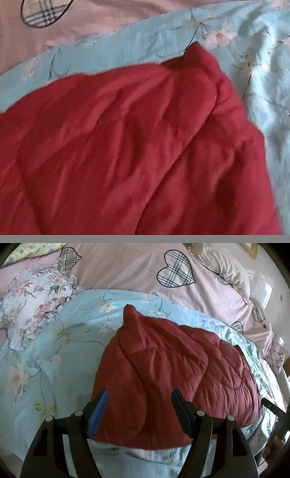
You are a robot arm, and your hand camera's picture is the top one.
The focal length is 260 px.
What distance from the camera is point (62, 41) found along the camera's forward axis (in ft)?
1.896

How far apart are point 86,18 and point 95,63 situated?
0.131m

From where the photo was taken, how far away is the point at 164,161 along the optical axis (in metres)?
0.164

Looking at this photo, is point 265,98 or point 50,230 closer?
point 50,230

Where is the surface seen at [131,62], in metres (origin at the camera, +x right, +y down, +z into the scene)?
(-0.027, -0.106, 0.476)

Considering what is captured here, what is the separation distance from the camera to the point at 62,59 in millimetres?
546

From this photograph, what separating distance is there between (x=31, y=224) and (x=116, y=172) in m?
0.075

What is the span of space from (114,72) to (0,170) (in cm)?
14.6

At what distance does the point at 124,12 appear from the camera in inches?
21.38

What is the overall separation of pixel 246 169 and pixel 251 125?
0.166ft

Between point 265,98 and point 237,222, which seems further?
point 265,98

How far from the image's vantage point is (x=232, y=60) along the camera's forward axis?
1.248ft

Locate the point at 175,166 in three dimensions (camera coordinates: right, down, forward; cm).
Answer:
(2.0, 3.2, 16.1)

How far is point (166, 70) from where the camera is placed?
23.8cm

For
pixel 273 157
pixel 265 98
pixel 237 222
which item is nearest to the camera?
pixel 237 222

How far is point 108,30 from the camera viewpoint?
566mm

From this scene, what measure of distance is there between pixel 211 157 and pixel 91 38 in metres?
0.477

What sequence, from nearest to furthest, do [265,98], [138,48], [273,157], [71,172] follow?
[71,172] < [273,157] < [265,98] < [138,48]

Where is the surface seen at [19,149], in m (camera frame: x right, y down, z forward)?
(-0.126, 0.026, 0.232)

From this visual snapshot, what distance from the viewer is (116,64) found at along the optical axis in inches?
19.15

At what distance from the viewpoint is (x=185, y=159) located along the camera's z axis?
16.3 cm

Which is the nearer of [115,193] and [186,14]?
[115,193]

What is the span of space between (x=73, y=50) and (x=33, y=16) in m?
0.138
